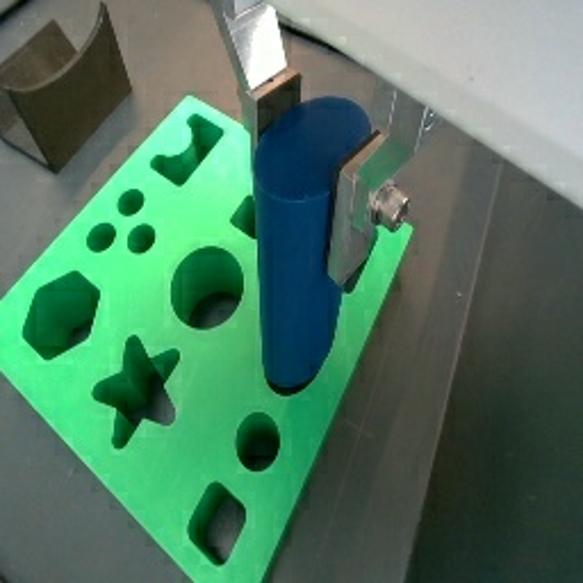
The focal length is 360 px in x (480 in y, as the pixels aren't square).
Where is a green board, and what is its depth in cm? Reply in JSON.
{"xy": [115, 338], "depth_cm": 24.0}
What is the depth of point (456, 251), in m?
0.33
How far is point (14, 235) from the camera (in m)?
0.34
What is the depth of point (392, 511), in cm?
24.4
